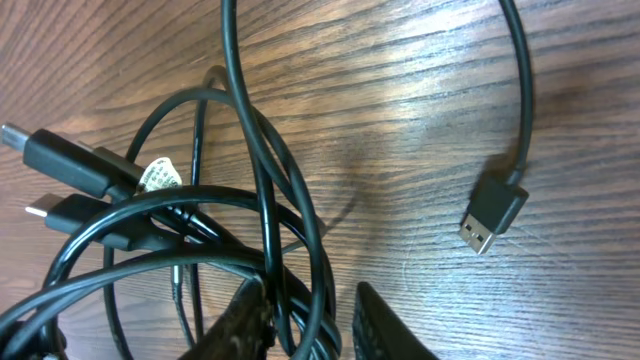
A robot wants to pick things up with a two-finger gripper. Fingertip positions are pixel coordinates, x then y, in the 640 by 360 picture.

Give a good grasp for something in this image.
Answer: [[484, 264], [515, 124]]

